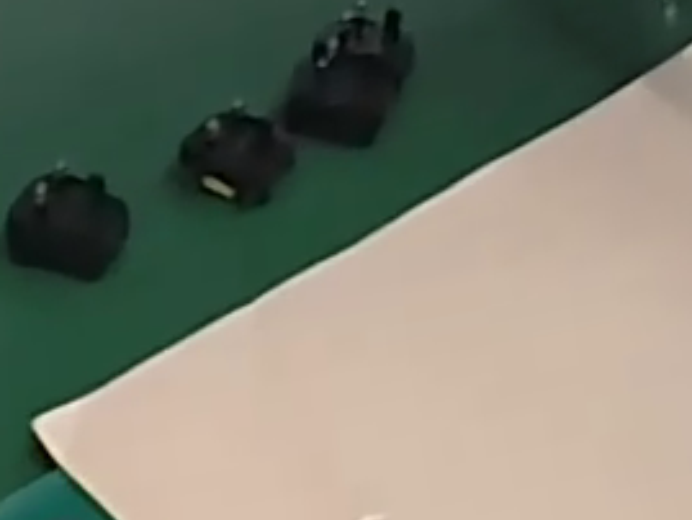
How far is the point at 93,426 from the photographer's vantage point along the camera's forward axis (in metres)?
0.589

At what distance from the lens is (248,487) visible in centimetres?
61.9

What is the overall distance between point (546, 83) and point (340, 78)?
5.29 inches

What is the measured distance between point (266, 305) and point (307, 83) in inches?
6.81

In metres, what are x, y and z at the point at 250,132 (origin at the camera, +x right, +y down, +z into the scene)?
(-0.047, -0.063, 0.734)

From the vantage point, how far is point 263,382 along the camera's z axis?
636 mm

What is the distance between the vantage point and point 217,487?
0.611 meters

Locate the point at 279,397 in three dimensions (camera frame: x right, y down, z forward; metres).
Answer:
(-0.029, 0.059, 0.644)

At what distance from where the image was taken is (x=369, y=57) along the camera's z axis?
77.9 cm

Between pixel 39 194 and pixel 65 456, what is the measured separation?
144 millimetres

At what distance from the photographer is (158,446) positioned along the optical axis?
1.974 ft

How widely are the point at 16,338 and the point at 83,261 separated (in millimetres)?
83

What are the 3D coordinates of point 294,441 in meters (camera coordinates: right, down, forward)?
(-0.022, 0.077, 0.646)

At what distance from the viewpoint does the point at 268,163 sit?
744 millimetres

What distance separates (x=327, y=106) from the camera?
0.775 m

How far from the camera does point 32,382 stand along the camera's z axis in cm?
74.4
